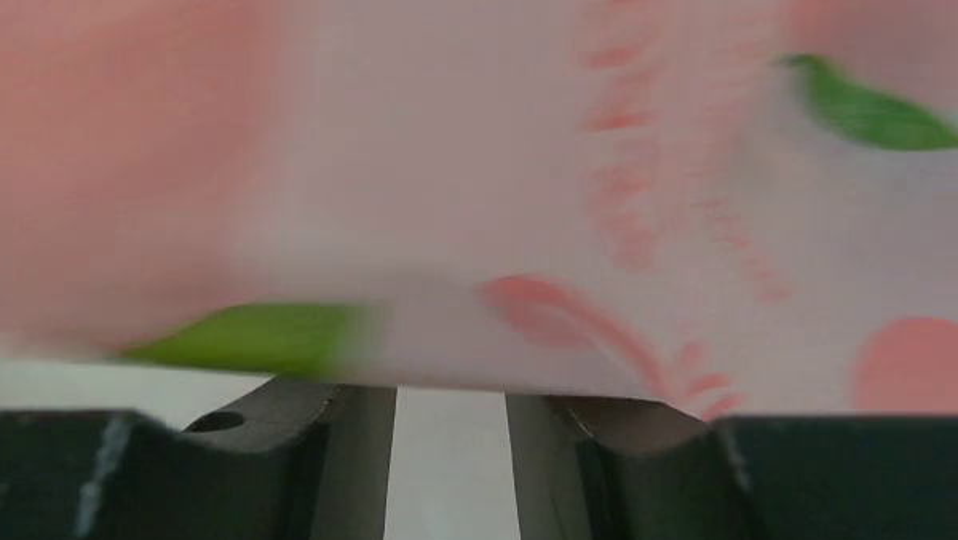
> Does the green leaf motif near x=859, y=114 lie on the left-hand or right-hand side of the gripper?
Right, I think.
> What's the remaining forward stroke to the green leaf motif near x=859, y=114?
2.5 in.
